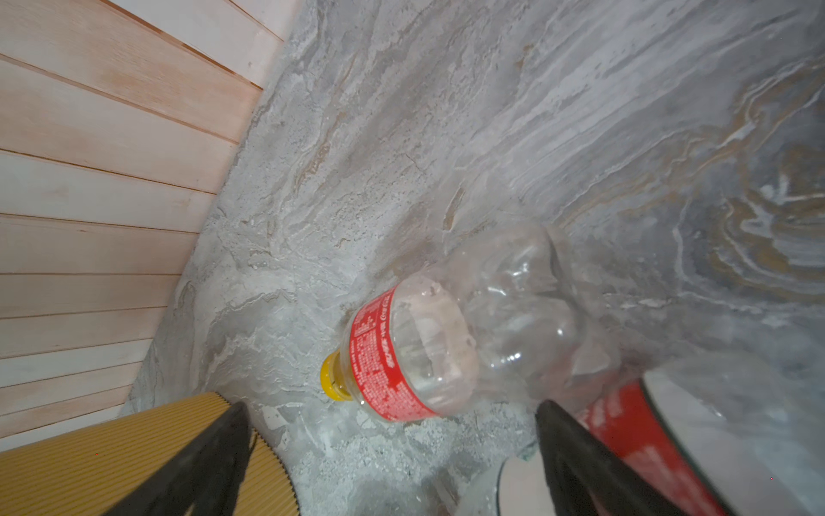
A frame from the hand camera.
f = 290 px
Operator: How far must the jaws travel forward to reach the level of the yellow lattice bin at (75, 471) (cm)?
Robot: 4.9
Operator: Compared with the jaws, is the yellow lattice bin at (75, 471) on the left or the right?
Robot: left
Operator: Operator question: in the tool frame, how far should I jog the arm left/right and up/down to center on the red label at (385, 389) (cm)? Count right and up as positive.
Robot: -0.6, -2.2
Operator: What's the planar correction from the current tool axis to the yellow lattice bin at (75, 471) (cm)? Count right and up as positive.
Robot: -22.0, -12.5
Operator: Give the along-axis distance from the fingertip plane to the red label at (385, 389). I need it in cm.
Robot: 2.9
